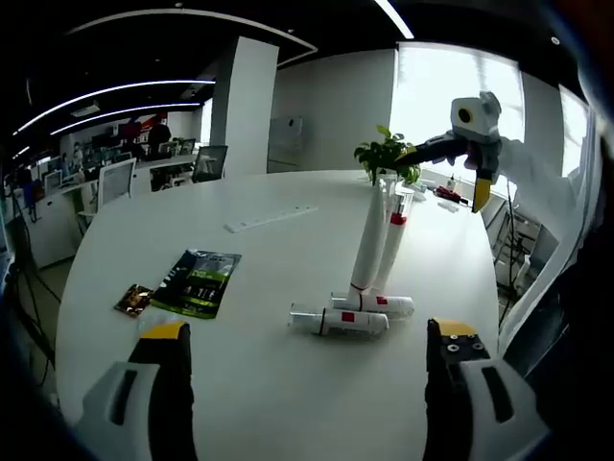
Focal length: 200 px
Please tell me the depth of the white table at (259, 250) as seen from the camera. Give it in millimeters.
391 millimeters
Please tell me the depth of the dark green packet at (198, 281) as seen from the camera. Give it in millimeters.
276 millimeters
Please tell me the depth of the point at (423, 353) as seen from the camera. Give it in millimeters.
191 millimeters
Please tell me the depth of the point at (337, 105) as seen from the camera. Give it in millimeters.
2613 millimeters
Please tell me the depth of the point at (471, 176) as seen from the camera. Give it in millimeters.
1732 millimeters
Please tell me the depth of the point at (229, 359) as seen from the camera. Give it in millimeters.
176 millimeters
